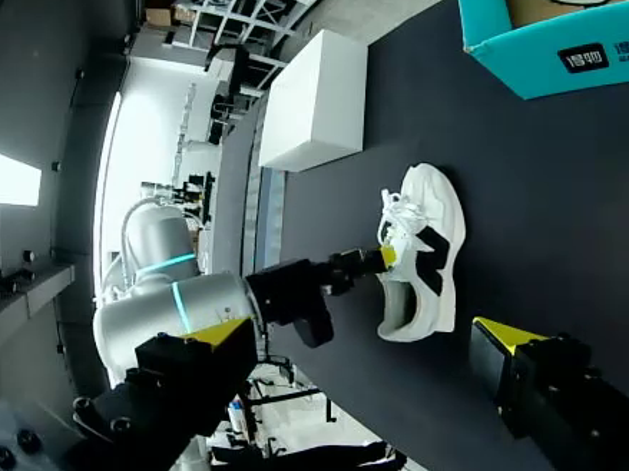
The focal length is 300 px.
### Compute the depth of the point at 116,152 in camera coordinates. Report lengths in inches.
155.8 in

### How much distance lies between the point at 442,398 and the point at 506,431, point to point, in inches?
5.5 in

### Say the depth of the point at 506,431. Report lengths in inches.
12.6 in

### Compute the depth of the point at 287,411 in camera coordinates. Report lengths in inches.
126.7 in

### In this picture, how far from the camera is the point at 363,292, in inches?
26.2 in

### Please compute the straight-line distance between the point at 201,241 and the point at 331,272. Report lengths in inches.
169.4 in

